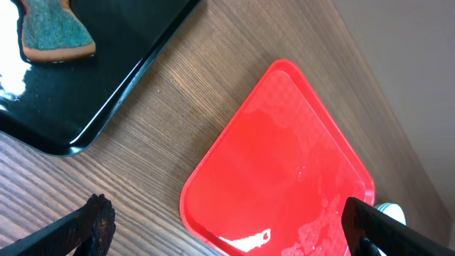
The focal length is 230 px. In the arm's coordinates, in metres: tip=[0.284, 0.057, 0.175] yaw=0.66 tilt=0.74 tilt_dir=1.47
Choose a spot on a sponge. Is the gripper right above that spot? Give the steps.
Sponge: pixel (54, 32)
Where the gripper would land: (135, 165)
Offset right in the picture ≈ -0.075 m
Offset up in the picture ≈ 0.118 m
Picture right, in the arm's axes = (cos(yaw), sin(yaw)) = (cos(0.66), sin(0.66)) = (0.790, 0.613)
Picture up, in the arm's axes = (-sin(yaw), cos(yaw)) = (-0.613, 0.790)
Move = offset right × picture right + offset up × picture up = -0.075 × (0.790, 0.613) + 0.118 × (-0.613, 0.790) = (-0.132, 0.047) m
Goal = tip + move = (0.284, 0.057) + (-0.132, 0.047) = (0.152, 0.104) m
Distance to move = √((-0.132)² + 0.047²) = 0.140 m
Lined up (within 0.02 m)? 0.140 ≥ 0.02, so no
